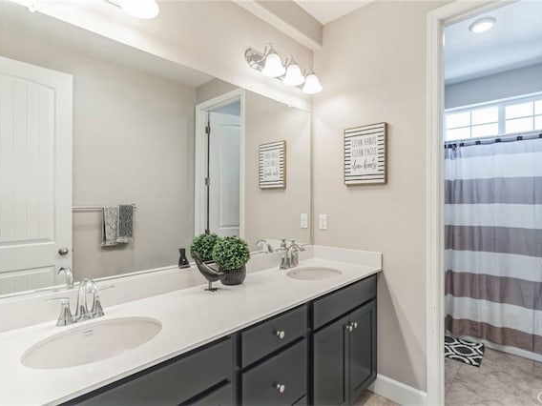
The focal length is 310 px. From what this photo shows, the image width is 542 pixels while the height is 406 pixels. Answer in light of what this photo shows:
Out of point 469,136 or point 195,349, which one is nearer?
point 195,349

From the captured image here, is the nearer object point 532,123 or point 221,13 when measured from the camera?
point 221,13

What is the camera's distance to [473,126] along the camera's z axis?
3.11 m

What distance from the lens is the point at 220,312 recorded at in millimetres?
1224

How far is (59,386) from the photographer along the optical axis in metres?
0.76

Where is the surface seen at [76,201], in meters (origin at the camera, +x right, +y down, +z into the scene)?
(-0.79, -0.01, 1.29)

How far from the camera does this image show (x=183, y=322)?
1.13 m

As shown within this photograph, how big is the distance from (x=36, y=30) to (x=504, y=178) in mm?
3185

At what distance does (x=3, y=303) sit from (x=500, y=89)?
3925mm

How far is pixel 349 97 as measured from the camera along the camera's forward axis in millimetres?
2122

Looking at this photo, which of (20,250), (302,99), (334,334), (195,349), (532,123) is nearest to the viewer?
(195,349)

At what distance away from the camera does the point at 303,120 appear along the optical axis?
2305 millimetres

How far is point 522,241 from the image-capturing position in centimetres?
243

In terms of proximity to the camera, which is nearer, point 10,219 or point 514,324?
point 10,219

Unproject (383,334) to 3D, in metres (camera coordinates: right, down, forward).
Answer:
(0.73, 0.86, 1.95)

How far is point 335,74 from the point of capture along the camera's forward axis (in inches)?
87.2

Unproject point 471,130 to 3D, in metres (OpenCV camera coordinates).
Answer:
(2.11, -0.76, 3.12)

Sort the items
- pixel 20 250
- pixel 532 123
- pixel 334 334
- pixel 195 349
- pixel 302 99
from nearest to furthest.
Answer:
pixel 195 349 → pixel 20 250 → pixel 334 334 → pixel 302 99 → pixel 532 123

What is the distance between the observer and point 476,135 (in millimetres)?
3081

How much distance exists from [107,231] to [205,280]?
544 millimetres

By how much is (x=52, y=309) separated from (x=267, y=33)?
1.89m

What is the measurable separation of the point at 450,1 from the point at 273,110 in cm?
119

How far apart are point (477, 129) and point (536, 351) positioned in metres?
2.08
